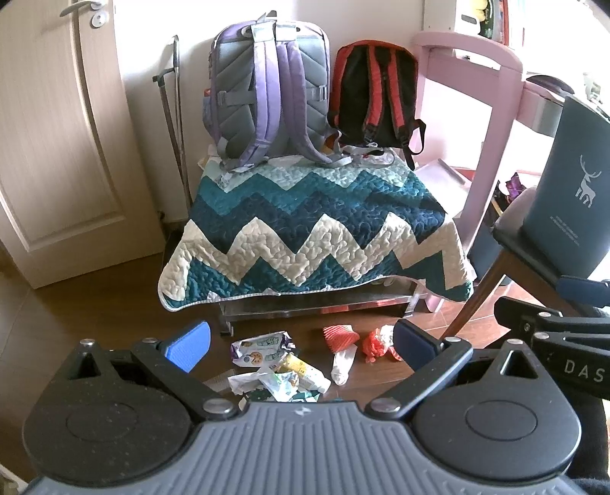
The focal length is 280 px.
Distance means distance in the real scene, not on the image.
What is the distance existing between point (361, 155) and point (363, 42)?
1.228 feet

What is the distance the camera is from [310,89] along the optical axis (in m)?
0.668

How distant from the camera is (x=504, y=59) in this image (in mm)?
371

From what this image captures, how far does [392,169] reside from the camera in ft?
2.544

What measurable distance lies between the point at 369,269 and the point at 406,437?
25.06 inches

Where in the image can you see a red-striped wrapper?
[341, 352]

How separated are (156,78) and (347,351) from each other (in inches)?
38.57

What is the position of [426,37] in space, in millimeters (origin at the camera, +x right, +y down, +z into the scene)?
(378, -652, 620)

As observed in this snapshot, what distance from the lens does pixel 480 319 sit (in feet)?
2.758

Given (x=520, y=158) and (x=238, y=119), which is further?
(x=520, y=158)

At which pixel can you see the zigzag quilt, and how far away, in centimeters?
[312, 232], 57.8 centimeters

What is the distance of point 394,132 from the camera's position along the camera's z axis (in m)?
0.823

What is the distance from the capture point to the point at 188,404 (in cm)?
5.9

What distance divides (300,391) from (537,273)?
611mm

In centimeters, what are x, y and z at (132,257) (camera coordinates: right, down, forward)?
(-71.1, 2.0, 105.0)

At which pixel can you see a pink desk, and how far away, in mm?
(504,112), 432 mm

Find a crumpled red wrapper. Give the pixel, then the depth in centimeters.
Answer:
[375, 344], 75.3 centimeters

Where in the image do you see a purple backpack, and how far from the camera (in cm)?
(267,91), 59.1 cm

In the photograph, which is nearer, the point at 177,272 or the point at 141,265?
the point at 177,272

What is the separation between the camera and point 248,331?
836 mm

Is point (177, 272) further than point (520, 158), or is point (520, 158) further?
point (520, 158)

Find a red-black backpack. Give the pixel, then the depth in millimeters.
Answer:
(375, 95), 752 millimeters

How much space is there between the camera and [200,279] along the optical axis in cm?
61.8
